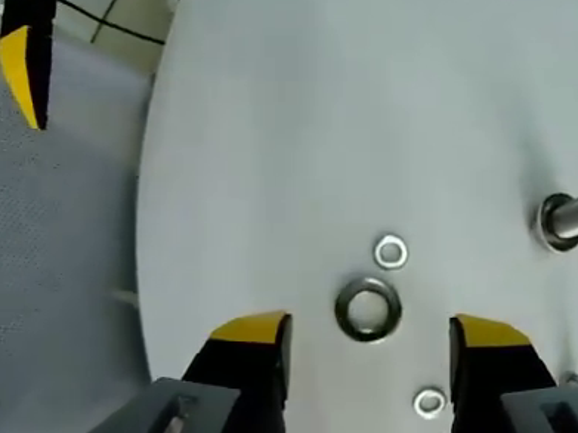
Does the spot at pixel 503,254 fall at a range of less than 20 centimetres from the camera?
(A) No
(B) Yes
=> (B)
